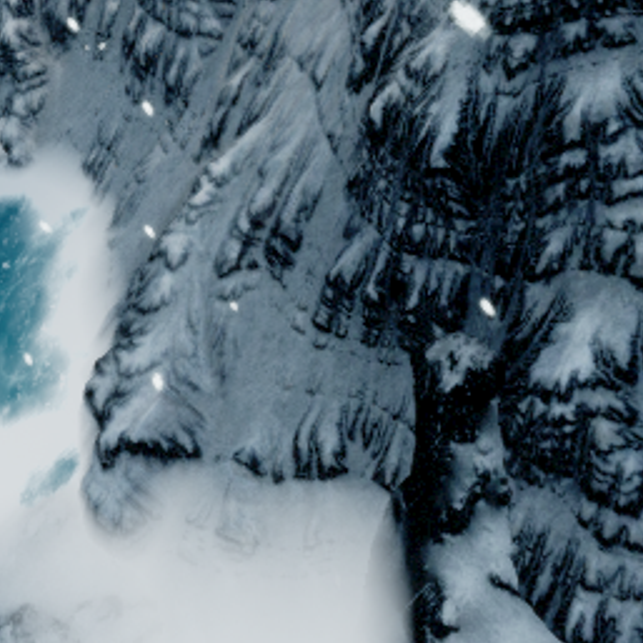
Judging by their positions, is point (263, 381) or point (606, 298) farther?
point (263, 381)

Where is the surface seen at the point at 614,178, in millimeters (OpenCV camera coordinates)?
(1137, -564, 3009)

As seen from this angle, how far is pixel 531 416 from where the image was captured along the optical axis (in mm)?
3220

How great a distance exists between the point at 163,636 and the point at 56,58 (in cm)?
571

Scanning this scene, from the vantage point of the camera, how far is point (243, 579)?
425cm

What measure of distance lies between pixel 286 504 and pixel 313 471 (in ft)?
0.75

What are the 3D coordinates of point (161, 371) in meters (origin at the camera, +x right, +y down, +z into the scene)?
(-0.94, 0.26, 4.85)

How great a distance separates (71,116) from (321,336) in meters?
4.45

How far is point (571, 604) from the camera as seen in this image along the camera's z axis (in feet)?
10.2

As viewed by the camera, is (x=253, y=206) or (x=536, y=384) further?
(x=253, y=206)

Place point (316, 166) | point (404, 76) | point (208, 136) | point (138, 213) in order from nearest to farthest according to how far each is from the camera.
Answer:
point (404, 76) → point (316, 166) → point (208, 136) → point (138, 213)

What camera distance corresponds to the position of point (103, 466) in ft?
16.1

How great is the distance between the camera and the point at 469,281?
3.54 m

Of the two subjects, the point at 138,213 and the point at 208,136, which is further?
the point at 138,213

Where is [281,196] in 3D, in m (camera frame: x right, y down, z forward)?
(-0.23, -0.75, 4.63)

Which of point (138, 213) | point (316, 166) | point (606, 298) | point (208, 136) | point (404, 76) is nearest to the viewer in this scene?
point (606, 298)

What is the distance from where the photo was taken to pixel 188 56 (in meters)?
5.93

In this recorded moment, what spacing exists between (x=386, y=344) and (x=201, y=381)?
1.29 m

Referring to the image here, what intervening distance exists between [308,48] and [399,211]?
1654mm

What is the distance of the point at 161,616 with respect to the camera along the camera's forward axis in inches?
175

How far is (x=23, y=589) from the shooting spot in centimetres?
492

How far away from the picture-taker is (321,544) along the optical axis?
13.3 ft

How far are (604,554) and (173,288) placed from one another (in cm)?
296
